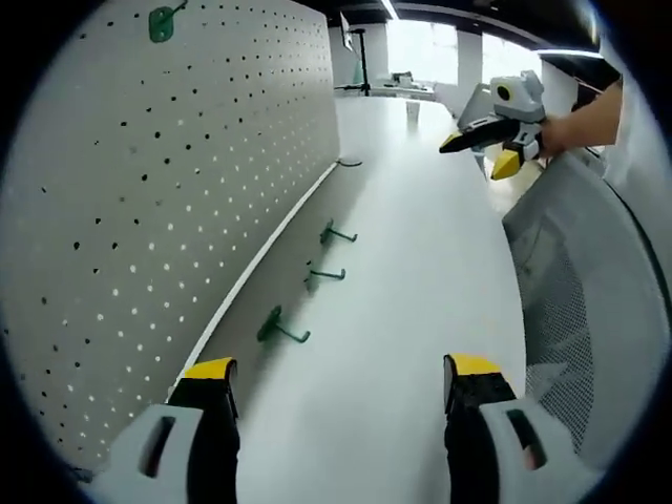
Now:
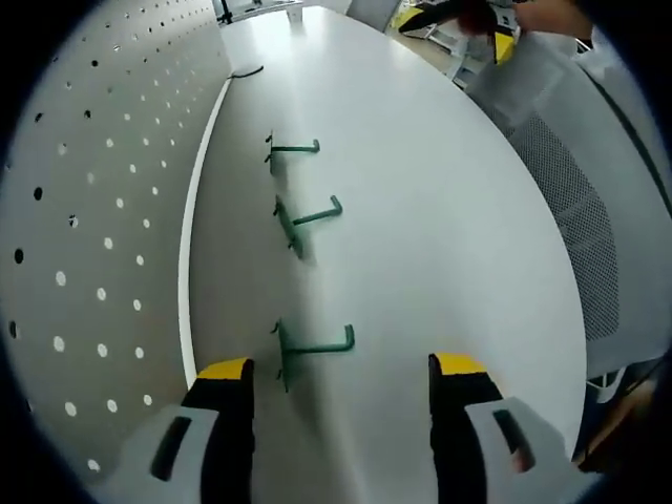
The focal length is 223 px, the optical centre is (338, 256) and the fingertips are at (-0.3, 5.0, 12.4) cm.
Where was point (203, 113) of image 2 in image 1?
[292, 194]
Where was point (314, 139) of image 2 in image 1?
[356, 233]
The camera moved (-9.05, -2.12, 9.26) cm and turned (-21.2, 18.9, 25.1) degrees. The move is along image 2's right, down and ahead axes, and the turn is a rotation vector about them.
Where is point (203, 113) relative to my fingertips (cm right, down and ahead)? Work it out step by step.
In image 1: (292, 194)
Lens distortion: too large to triangulate
Estimated depth ≈ 17.3 cm
Right of the camera ≈ -15.0 cm
Down from the camera ≈ -15.8 cm
Offset = (right, down, depth) - fingertips = (-15.0, -15.8, 17.3) - (-0.3, 5.0, 12.4) = (-14.7, -20.8, 4.9) cm
If I closed now, would that point be between the fingertips? no
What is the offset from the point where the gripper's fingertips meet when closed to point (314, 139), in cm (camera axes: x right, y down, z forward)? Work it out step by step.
In image 1: (356, 233)
Lens distortion: small
With the camera's turn undone = (356, 233) rotated by (21.2, -18.9, -25.1) degrees = (247, 152)
Shift in x = 247 - 314 = -67 px
Pixels from centre = 247 - 338 = -91 px
Depth = (focal length · move right - pixels from centre · move ahead) / shift = (223 · (-9.05) - (-91) · 9.26) / (-67) = (-2018.15 - (-842.66)) / (-67) = -1175.49 / (-67) = 17.5 cm
Right of the camera ≈ -2.1 cm
Down from the camera ≈ -10.3 cm
Offset = (right, down, depth) - fingertips = (-2.1, -10.3, 17.5) - (-0.3, 5.0, 12.4) = (-1.8, -15.3, 5.1) cm
If I closed now, would that point be between the fingertips? no
